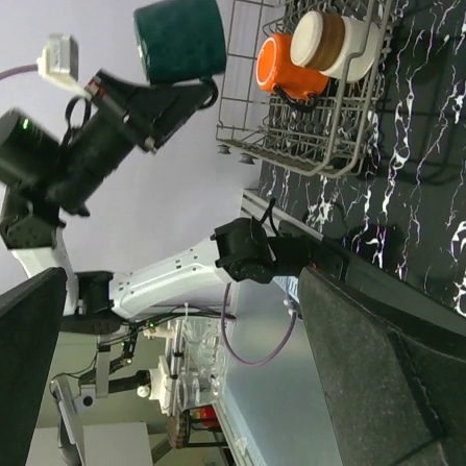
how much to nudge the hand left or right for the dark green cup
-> Left by 0.2 inches.
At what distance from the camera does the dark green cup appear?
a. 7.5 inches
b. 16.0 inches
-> b.
